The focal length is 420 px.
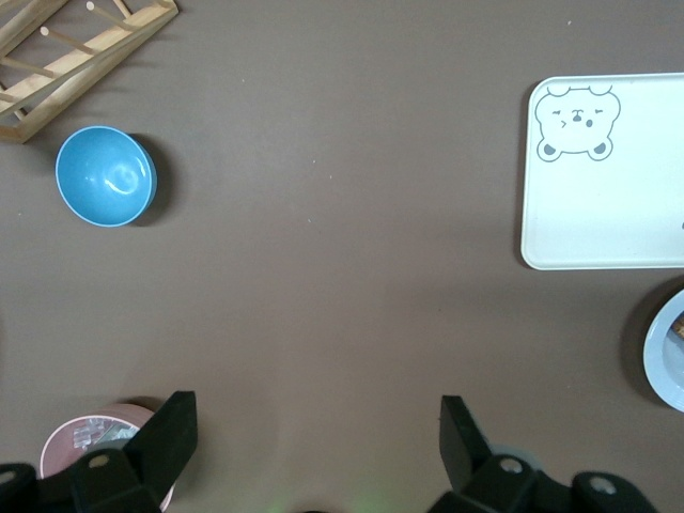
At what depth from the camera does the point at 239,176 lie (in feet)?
1.985

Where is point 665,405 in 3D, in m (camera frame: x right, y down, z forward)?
(0.505, 0.228, 0.649)

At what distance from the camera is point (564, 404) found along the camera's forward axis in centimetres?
65.4

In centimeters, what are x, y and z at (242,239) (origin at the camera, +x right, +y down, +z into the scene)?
(-15.5, -3.2, 62.2)

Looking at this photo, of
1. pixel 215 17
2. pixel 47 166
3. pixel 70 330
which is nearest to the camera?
pixel 215 17

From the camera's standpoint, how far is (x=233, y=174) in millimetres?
605

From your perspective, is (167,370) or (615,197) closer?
(615,197)

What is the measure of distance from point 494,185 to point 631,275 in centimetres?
24.9

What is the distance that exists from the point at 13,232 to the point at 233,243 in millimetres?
344

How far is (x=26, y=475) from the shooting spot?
0.320 ft

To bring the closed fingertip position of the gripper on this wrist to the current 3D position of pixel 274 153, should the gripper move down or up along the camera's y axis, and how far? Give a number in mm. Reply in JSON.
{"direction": "up", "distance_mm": 218}

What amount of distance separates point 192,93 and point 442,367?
55.2cm

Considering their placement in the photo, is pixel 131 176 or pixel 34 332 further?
pixel 34 332

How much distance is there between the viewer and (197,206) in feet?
2.019

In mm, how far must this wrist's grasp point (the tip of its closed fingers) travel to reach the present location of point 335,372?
505

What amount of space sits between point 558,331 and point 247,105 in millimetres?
573

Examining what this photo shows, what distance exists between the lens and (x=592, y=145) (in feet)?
1.896

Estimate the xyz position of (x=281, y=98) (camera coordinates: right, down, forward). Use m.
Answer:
(-0.090, -0.229, 0.583)

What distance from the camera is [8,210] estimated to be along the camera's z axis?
62.7 centimetres

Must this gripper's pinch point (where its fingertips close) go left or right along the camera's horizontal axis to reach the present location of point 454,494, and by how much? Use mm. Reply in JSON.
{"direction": "right", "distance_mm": 34}

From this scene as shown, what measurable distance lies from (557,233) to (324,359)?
398 millimetres

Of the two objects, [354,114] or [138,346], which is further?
[138,346]

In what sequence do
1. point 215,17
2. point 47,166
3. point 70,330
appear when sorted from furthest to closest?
point 70,330 → point 47,166 → point 215,17

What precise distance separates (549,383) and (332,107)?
1.756 feet

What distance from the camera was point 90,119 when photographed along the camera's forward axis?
0.597 meters

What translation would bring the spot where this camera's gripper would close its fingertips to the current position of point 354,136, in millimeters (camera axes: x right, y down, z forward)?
(23, -240, 425)

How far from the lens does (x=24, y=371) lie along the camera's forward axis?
26.61 inches
